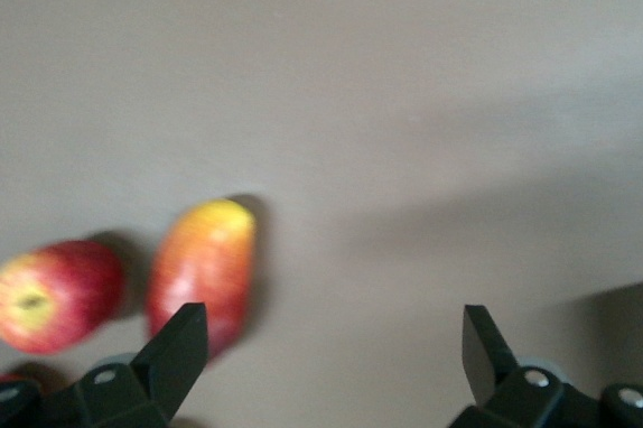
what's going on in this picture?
a black gripper is open over a plain greyish surface with some red and yellow fruit on the left side.
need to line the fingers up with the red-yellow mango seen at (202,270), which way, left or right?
left
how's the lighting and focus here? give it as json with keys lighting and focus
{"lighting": "dim and soft, with shadows on the surface", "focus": "a bit blurry"}
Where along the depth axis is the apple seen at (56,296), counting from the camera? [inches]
10.7
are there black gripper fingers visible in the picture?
yes, there are two black gripper fingers at the bottom.
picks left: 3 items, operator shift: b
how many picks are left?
3 items
